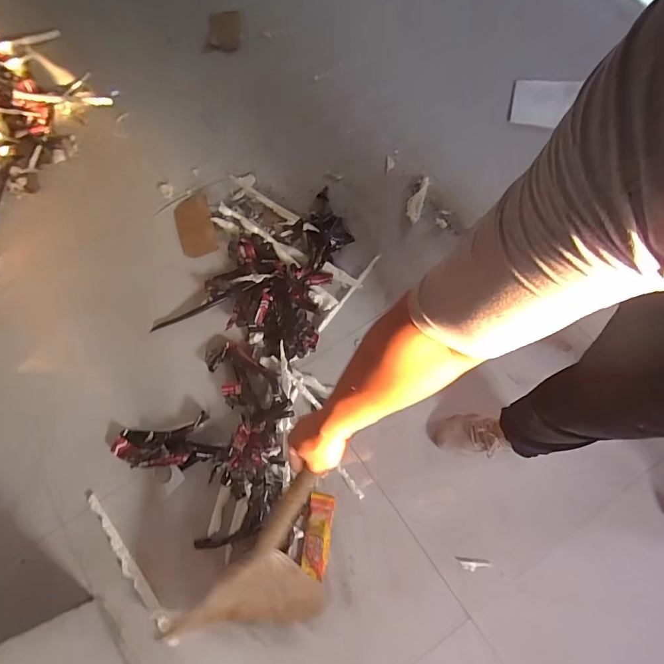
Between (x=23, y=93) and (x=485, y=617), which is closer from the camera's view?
(x=485, y=617)

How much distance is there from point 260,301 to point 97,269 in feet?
2.500

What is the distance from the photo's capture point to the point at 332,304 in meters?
1.387

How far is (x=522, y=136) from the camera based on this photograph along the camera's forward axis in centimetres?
167.0

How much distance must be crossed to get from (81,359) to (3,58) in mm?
1165

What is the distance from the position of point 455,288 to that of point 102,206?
4.903 feet

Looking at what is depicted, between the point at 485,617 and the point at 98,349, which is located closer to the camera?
the point at 485,617

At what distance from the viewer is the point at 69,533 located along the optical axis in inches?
45.20

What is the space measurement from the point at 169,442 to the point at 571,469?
3.714 feet

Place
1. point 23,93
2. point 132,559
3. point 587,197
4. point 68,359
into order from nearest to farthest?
point 587,197 → point 132,559 → point 23,93 → point 68,359

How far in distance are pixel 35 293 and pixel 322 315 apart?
3.645ft

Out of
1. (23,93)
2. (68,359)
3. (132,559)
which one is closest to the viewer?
(132,559)

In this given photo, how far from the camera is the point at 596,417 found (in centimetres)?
69.3

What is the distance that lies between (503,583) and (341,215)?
1.207m

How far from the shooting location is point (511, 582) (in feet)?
3.776

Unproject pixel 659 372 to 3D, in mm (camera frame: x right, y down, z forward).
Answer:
(472, 59, 649)

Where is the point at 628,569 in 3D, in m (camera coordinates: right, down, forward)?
(0.796, 0.641, 1.194)

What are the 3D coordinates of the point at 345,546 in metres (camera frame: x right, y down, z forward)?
(0.034, 0.585, 1.160)

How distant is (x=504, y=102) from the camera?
1.859 metres

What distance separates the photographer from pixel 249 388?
124.3cm

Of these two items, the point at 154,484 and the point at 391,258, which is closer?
the point at 154,484

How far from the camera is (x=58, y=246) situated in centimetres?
148.5

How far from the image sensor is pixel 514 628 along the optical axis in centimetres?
112.3
